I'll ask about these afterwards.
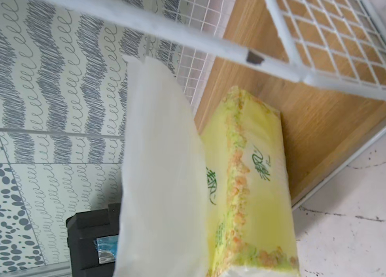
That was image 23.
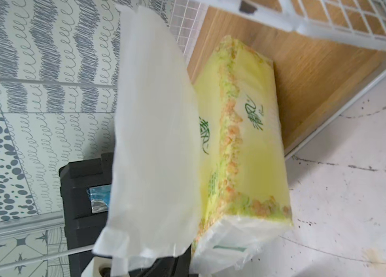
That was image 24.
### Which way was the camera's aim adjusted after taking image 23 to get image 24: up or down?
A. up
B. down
B.

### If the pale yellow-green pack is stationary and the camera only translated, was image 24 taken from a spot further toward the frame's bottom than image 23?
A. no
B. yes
B.

